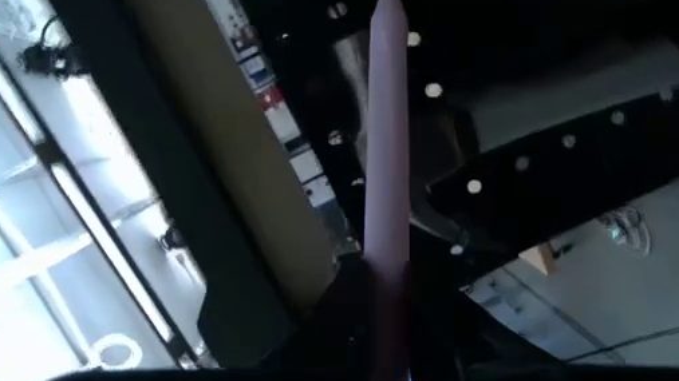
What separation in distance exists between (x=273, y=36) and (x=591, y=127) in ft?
0.653

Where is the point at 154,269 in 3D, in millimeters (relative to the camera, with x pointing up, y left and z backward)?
(-608, 1418, -3326)

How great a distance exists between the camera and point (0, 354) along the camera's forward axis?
8.746 feet

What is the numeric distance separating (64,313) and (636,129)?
352.0 cm

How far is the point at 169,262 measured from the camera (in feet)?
11.125

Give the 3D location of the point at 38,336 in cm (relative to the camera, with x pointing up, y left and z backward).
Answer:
(-96.4, 198.8, -284.1)

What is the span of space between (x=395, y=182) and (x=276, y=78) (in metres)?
0.168

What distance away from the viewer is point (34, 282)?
2898 mm

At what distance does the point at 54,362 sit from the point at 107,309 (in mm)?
449

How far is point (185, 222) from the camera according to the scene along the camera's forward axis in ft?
0.552

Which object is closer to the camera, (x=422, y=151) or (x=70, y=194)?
(x=422, y=151)

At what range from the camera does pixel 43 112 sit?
123.20 inches

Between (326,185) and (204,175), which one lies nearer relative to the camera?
(204,175)

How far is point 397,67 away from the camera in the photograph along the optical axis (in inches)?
4.78

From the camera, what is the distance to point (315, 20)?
0.821ft

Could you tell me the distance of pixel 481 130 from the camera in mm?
183

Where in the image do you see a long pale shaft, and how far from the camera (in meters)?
(385, 120), 0.115 meters

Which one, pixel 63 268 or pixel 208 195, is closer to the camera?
pixel 208 195
